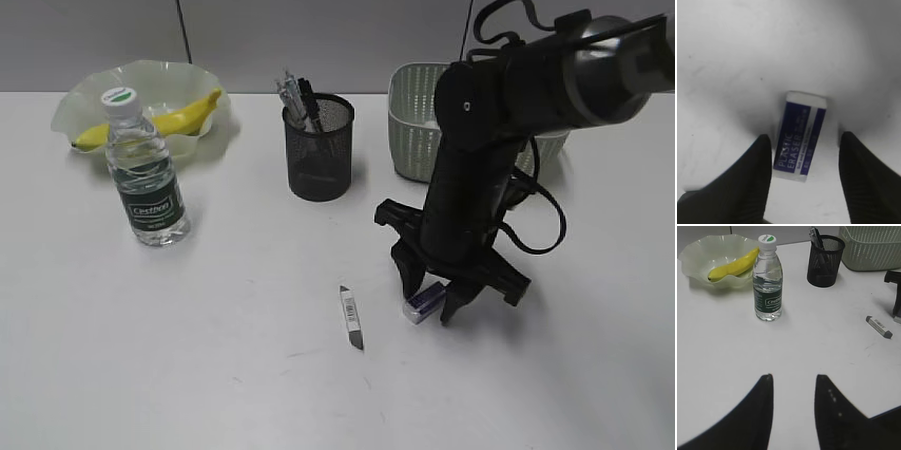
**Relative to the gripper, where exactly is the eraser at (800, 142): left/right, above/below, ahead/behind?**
Left by 0.3 centimeters; up by 1.0 centimeters; back by 0.5 centimeters.

